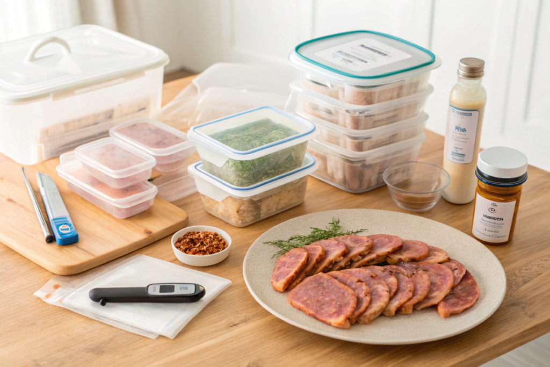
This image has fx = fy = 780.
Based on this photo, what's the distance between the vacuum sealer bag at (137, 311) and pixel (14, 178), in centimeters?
About 37.0 centimeters.
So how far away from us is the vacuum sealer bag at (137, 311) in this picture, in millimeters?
I'd say 838 millimeters.
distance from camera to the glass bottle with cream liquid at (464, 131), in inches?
Roughly 38.2 inches from the viewpoint.
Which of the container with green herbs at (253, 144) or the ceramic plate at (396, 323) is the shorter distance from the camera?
It's the ceramic plate.
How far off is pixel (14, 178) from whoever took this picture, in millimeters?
1099 millimeters.
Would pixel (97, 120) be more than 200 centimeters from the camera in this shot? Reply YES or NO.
NO
